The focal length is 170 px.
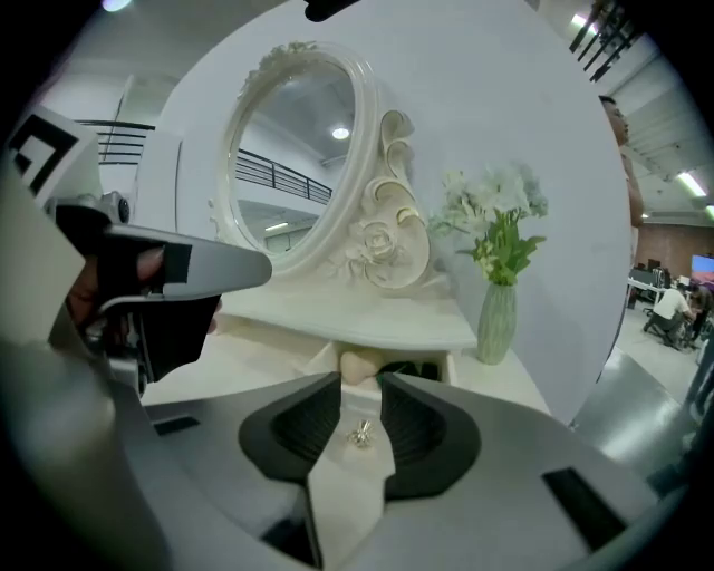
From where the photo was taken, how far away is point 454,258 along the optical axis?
290mm

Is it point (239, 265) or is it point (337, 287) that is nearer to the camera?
point (239, 265)

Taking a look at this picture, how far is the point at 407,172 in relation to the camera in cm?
25.2

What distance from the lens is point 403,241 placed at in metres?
0.267

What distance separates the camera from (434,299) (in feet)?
0.875

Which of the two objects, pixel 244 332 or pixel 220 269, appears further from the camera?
pixel 244 332

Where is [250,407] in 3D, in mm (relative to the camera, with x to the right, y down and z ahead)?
(-47, 51, 55)

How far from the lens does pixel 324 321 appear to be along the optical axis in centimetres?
21.4

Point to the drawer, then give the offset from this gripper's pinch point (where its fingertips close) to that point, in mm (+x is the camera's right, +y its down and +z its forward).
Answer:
(430, 360), offset (87, 33, 73)

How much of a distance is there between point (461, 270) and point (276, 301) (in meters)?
0.377

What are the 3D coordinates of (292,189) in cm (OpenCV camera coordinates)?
(-189.2, -271.1, 412.1)

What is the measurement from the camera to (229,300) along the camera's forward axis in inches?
14.70

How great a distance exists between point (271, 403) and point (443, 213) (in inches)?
8.51

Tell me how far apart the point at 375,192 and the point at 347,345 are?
23.3 centimetres

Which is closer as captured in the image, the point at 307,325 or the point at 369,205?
the point at 307,325

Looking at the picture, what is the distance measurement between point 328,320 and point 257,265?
136mm

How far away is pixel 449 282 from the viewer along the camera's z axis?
0.255 metres

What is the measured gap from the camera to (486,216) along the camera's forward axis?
0.413 ft
